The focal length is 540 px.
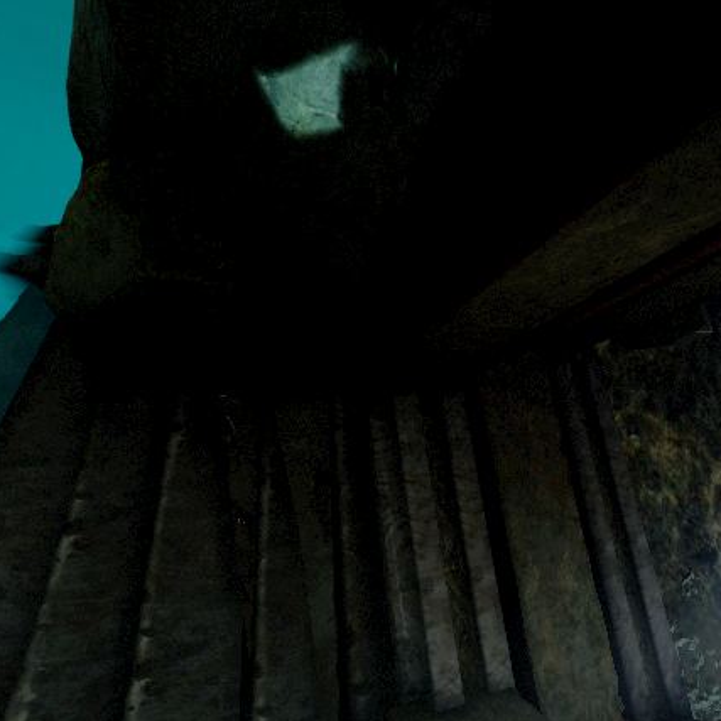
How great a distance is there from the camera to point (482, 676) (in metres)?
2.83

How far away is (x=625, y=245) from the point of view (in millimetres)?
1783

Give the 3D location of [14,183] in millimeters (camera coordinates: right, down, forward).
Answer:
(-2996, -1574, 5143)

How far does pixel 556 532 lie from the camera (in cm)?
324

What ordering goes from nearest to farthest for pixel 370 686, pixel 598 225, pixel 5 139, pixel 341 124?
pixel 598 225
pixel 341 124
pixel 370 686
pixel 5 139

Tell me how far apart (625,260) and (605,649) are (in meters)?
2.46

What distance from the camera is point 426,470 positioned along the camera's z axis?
3.05 m

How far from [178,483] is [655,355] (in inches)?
142

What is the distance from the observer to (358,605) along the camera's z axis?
3042mm

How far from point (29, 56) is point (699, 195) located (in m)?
6.31

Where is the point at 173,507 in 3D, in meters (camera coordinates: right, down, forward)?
(-1.09, 0.87, 3.42)

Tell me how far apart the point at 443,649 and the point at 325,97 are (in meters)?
2.69

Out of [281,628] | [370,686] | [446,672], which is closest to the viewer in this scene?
[446,672]

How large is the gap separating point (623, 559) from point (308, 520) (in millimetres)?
2088

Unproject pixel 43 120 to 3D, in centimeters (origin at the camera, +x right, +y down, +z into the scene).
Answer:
(-292, -226, 543)

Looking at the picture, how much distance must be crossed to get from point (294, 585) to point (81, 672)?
124 centimetres

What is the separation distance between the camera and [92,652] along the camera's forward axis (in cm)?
330

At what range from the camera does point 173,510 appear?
134 inches

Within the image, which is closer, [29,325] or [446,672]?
[446,672]

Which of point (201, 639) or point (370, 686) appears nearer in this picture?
point (370, 686)

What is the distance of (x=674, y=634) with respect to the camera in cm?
343

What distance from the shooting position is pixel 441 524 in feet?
9.90

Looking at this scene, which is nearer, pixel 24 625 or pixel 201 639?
pixel 201 639
